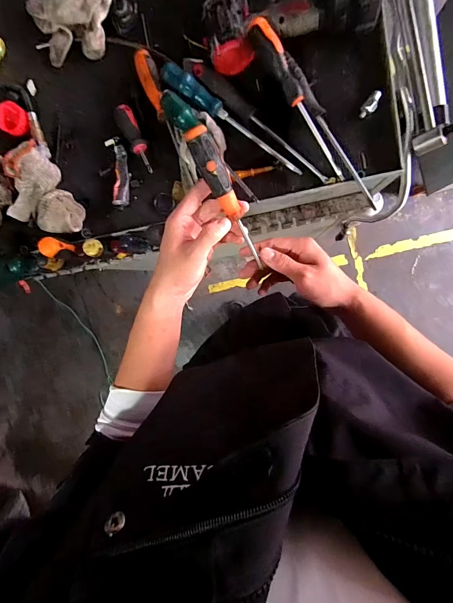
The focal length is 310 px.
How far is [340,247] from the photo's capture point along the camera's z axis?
1412 millimetres

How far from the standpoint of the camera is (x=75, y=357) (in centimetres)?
171.7

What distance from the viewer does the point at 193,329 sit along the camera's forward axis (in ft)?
5.005

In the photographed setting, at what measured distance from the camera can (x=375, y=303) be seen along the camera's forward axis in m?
0.365

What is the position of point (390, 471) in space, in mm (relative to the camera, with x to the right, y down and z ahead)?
(95, 98, 173)

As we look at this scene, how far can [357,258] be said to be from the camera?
4.601 ft

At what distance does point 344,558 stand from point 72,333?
5.759 ft

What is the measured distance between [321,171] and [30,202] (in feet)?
1.482

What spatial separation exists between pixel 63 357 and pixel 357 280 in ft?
5.237

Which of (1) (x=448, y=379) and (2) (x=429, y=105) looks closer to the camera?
(1) (x=448, y=379)

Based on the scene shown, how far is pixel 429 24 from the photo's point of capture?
0.431 m

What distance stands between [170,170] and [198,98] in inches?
4.22

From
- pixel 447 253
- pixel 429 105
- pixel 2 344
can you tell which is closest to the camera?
pixel 429 105

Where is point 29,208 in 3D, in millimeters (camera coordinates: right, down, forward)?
(-314, -148, 499)

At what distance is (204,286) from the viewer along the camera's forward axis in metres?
1.505

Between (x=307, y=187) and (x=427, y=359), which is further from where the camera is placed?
(x=307, y=187)

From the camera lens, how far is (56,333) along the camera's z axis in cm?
167.1

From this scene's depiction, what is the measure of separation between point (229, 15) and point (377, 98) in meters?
0.226

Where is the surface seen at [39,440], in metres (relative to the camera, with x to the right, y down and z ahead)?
(-1.042, 0.776, 1.707)

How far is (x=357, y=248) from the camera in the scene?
4.588 feet

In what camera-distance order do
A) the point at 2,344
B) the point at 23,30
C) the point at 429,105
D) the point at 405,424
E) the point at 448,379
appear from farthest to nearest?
the point at 2,344
the point at 23,30
the point at 429,105
the point at 448,379
the point at 405,424

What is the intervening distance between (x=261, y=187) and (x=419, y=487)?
431 millimetres

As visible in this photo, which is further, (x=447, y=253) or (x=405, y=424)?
(x=447, y=253)
